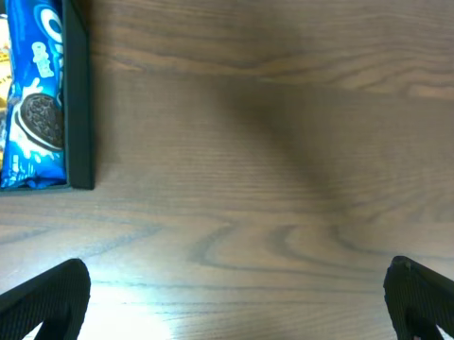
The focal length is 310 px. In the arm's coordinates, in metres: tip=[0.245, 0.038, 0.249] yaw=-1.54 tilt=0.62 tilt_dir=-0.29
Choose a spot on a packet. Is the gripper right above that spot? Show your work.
Packet: at (34, 155)
Where the gripper would land: (184, 233)
Gap right in the picture ~ -0.121 m
Gap up in the picture ~ 0.064 m
Picture right, in the arm's axes = (cos(yaw), sin(yaw)) = (cos(-1.54), sin(-1.54)) = (0.031, -1.000)
Picture up, in the arm's axes = (-sin(yaw), cos(yaw)) = (1.000, 0.031)
Move = gap right * picture right + gap up * picture up = -0.121 * (0.031, -1.000) + 0.064 * (1.000, 0.031) = (0.060, 0.123) m
Goal = tip + move = (0.245, 0.038) + (0.060, 0.123) = (0.305, 0.161) m
Distance to move = sqrt(0.060**2 + 0.123**2) = 0.137 m
Lined up (within 0.02 m)? 0.137 >= 0.02, so no
